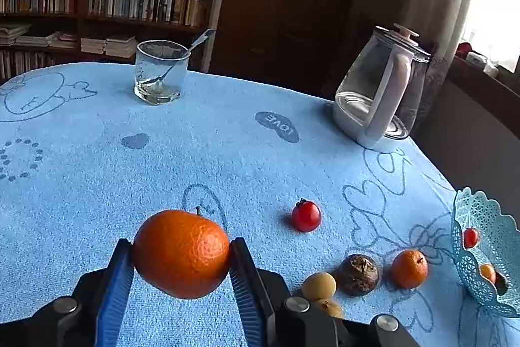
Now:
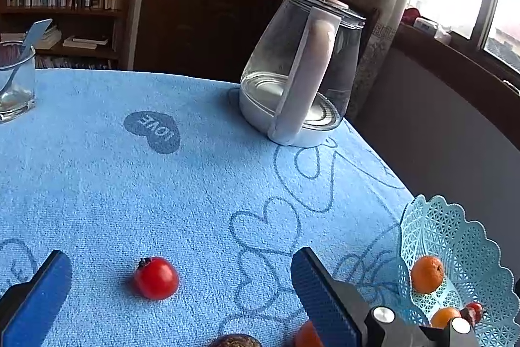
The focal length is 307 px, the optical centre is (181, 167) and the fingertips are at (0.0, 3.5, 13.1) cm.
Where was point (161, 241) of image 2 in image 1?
[302, 196]
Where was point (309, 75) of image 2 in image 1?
[392, 97]
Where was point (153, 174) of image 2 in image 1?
[287, 154]
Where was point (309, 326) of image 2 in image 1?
[398, 262]
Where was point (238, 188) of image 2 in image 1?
[344, 170]
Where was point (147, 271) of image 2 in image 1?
[302, 210]
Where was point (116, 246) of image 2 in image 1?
[274, 196]
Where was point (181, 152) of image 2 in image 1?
[301, 143]
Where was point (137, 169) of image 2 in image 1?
[276, 150]
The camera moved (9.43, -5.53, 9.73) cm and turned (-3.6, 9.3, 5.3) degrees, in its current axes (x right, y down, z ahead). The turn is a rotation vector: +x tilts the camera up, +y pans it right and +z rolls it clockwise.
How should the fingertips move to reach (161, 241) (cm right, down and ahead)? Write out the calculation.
In image 1: (302, 196)
Lens distortion: too large to triangulate
Depth: about 23.1 cm
Right of the camera = (x - centre x) * depth / focal length = (161 - 181) * 23.1 / 307 = -1.5 cm
Down from the camera = (y - centre y) * depth / focal length = (241 - 167) * 23.1 / 307 = 5.6 cm
From the fingertips = (right, down, depth) - fingertips = (-1.5, 5.6, 23.1) - (0.0, 3.5, 13.1) = (-1.5, 2.1, 10.0) cm
Would closing now pinch that exact spot? no
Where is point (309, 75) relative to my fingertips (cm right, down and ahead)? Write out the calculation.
In image 1: (392, 97)
Lens distortion: too large to triangulate
Depth: about 26.6 cm
Right of the camera: about 12.3 cm
Down from the camera: about -8.9 cm
From the fingertips = (right, down, depth) - fingertips = (12.3, -8.9, 26.6) - (0.0, 3.5, 13.1) = (12.3, -12.4, 13.5) cm
Would closing now pinch that exact spot? no
